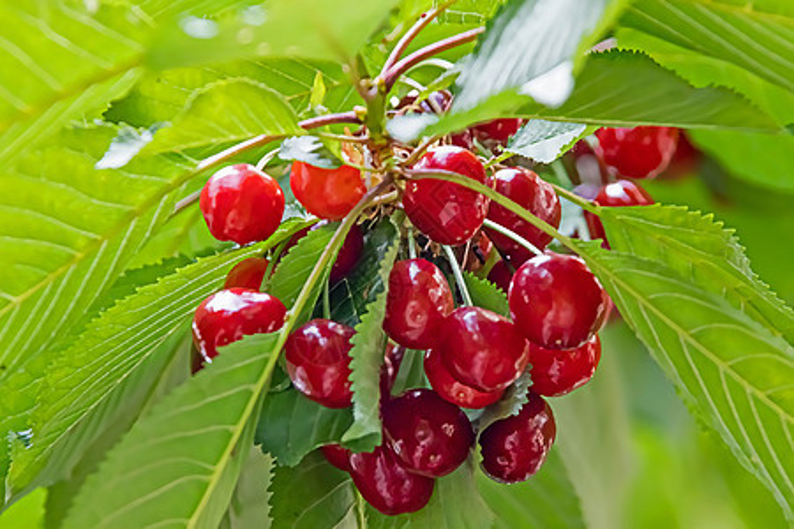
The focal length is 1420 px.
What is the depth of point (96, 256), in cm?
32.6
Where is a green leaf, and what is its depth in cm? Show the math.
Position in the image: (119, 350)
Opposite edges: (9, 480), (302, 223)
Span in the image = sqrt((302 - 9)^2 + (480 - 223)^2) = 390 px
True span: about 9.9 cm
Depth = focal length * true span / span in the image = 1420 * 9.9 / 390 = 36.0 cm
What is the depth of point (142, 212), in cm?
32.5
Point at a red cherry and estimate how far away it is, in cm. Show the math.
Position in the image: (556, 302)
Opposite edges: (516, 272), (597, 330)
Span in the image = sqrt((597 - 516)^2 + (330 - 272)^2) = 100 px
True span: about 2.3 cm
Depth = focal length * true span / span in the image = 1420 * 2.3 / 100 = 32.7 cm
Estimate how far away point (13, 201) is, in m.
0.312
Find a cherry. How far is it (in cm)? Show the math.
Position in the image: (447, 196)
Opposite edges: (445, 244), (449, 145)
Span in the image = sqrt((449 - 445)^2 + (244 - 145)^2) = 99 px
True span: about 2.3 cm
Depth = focal length * true span / span in the image = 1420 * 2.3 / 99 = 33.0 cm
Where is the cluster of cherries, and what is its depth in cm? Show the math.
Position in the image: (429, 307)
Opposite edges: (193, 328), (602, 293)
Span in the image = sqrt((602 - 193)^2 + (328 - 293)^2) = 410 px
True span: about 9.6 cm
Depth = focal length * true span / span in the image = 1420 * 9.6 / 410 = 33.2 cm
